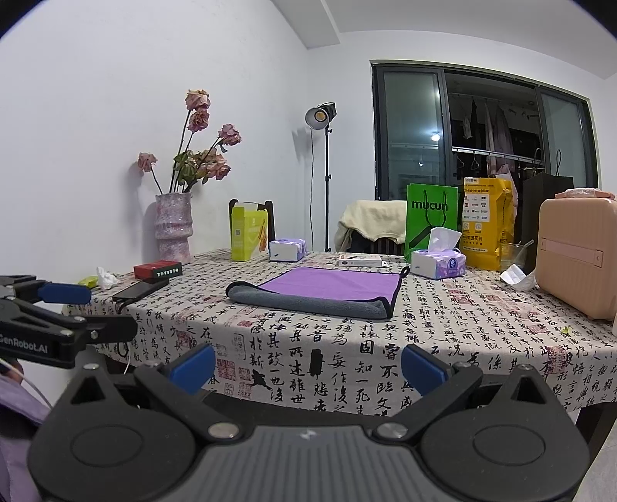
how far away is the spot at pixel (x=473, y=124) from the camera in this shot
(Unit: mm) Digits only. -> 2771
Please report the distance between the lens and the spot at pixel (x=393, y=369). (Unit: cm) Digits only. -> 35.2
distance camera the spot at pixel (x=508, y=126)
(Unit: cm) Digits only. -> 271.4
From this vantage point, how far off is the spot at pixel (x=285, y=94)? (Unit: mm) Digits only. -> 1789
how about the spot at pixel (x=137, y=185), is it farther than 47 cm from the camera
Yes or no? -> Yes
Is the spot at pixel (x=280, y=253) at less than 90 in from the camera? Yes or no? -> Yes
